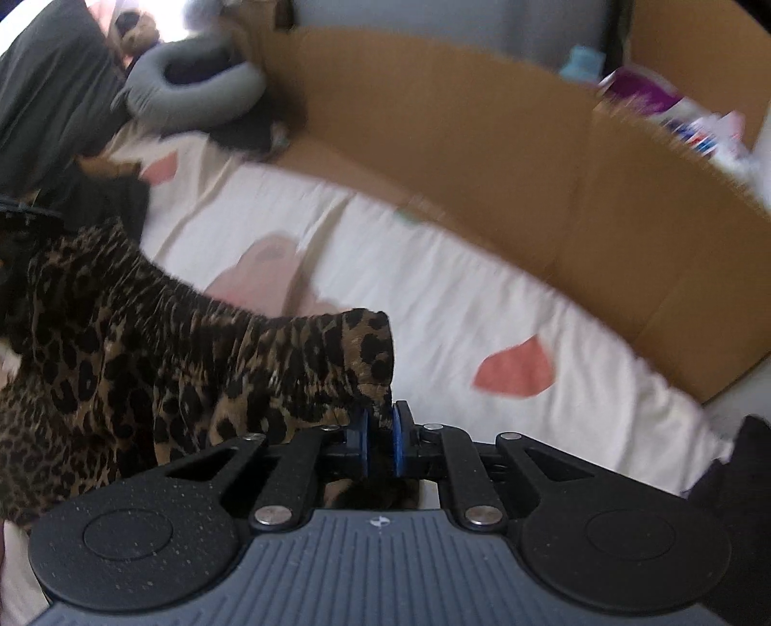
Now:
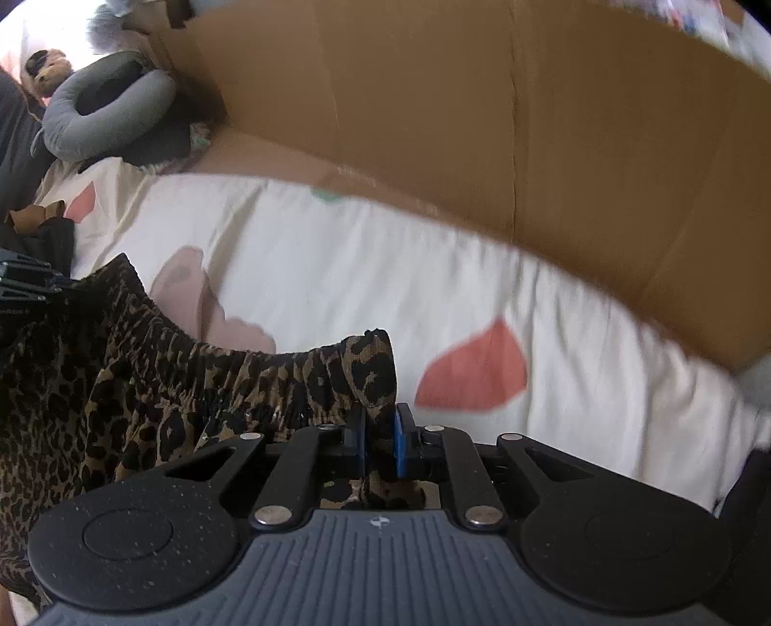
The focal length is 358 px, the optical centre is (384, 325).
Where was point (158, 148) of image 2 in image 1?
[242, 136]
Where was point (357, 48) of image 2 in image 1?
[460, 106]
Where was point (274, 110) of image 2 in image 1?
[362, 132]
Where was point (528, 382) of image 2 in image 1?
[553, 381]
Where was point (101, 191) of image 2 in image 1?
[184, 161]
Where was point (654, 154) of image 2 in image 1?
[662, 236]
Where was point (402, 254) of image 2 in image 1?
[468, 276]
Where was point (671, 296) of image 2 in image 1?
[660, 338]
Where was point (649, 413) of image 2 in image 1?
[636, 418]
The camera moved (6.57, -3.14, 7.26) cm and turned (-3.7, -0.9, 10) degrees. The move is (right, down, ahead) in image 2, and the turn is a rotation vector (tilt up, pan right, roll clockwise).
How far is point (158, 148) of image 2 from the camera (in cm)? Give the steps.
In image 1: (242, 136)
Lens distortion: too large to triangulate
Depth ≈ 43.5 cm
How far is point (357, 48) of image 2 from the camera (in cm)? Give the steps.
In image 1: (460, 106)
Lens distortion: too large to triangulate
Depth ≈ 23.7 cm
